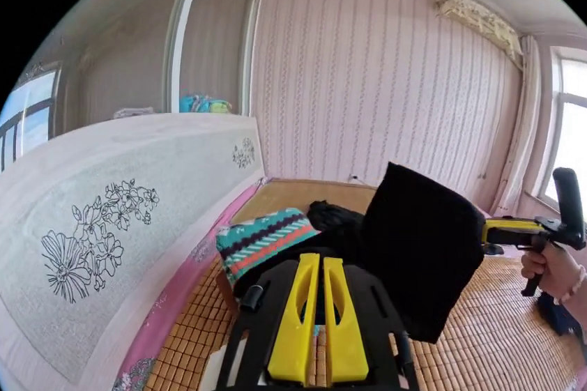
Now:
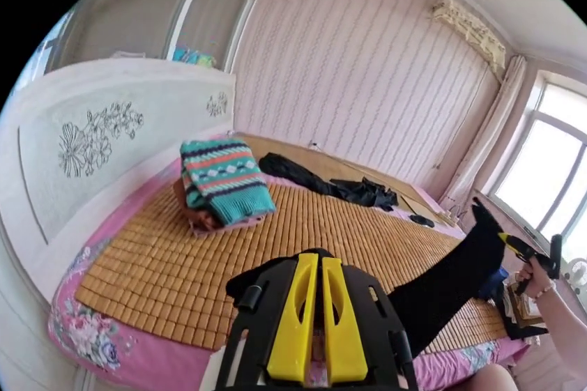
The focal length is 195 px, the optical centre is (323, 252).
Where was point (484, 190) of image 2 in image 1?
[534, 192]
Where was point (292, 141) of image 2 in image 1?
[330, 178]
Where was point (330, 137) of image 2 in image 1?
[369, 167]
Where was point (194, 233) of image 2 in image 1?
hidden
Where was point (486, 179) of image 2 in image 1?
[534, 180]
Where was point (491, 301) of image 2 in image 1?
[570, 330]
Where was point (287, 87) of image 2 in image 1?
[314, 120]
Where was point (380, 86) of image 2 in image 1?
[411, 100]
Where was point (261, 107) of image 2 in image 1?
[291, 147]
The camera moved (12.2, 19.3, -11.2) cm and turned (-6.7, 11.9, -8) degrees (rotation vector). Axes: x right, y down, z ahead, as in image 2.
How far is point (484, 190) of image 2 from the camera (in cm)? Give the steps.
Same point in image 1: (534, 192)
Lens distortion: too large to triangulate
Depth ~ 163.1 cm
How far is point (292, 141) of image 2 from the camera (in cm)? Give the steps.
Same point in image 1: (330, 178)
Lens distortion: too large to triangulate
Depth ~ 152.2 cm
